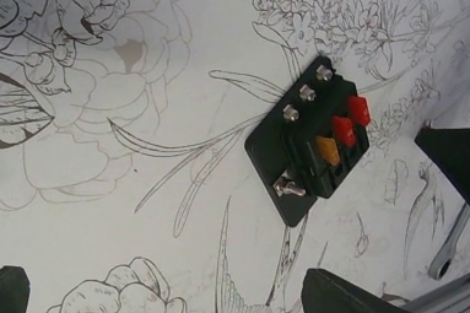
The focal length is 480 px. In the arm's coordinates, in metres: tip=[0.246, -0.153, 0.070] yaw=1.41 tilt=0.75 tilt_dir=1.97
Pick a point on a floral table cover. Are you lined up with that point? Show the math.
Floral table cover: at (34, 95)
Going straight down, the gripper lands at: (50, 201)
Gap right in the picture: about -0.001 m
Gap up in the picture: about 0.043 m
Picture right, in the arm's axes = (cos(yaw), sin(yaw)) = (cos(1.41), sin(1.41)) = (0.160, 0.987)
Picture up, in the arm's axes = (-sin(yaw), cos(yaw)) = (-0.987, 0.160)
Move = gap right * picture right + gap up * picture up = -0.001 * (0.160, 0.987) + 0.043 * (-0.987, 0.160) = (-0.043, 0.006) m
Target = tip + move = (0.246, -0.153) + (-0.043, 0.006) = (0.203, -0.147) m
Length of the move = sqrt((-0.043)^2 + 0.006^2) = 0.043 m
Lined up (within 0.02 m)? 0.043 >= 0.02, so no
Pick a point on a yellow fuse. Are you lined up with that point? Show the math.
Yellow fuse: at (327, 144)
Going straight down, the gripper lands at: (50, 201)
Gap right in the picture: about 0.146 m
Gap up in the picture: about -0.001 m
Picture right, in the arm's axes = (cos(yaw), sin(yaw)) = (cos(1.41), sin(1.41)) = (0.160, 0.987)
Picture up, in the arm's axes = (-sin(yaw), cos(yaw)) = (-0.987, 0.160)
Move = gap right * picture right + gap up * picture up = 0.146 * (0.160, 0.987) + (-0.001) * (-0.987, 0.160) = (0.024, 0.144) m
Target = tip + move = (0.246, -0.153) + (0.024, 0.144) = (0.270, -0.009) m
Length of the move = sqrt(0.024^2 + 0.144^2) = 0.146 m
Lined up (within 0.02 m)? 0.146 >= 0.02, so no
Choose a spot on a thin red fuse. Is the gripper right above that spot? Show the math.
Thin red fuse: at (342, 125)
Going straight down, the gripper lands at: (50, 201)
Gap right in the picture: about 0.158 m
Gap up in the picture: about 0.007 m
Picture right, in the arm's axes = (cos(yaw), sin(yaw)) = (cos(1.41), sin(1.41)) = (0.160, 0.987)
Picture up, in the arm's axes = (-sin(yaw), cos(yaw)) = (-0.987, 0.160)
Move = gap right * picture right + gap up * picture up = 0.158 * (0.160, 0.987) + 0.007 * (-0.987, 0.160) = (0.018, 0.157) m
Target = tip + move = (0.246, -0.153) + (0.018, 0.157) = (0.264, 0.004) m
Length of the move = sqrt(0.018^2 + 0.157^2) = 0.158 m
Lined up (within 0.02 m)? 0.158 >= 0.02, so no
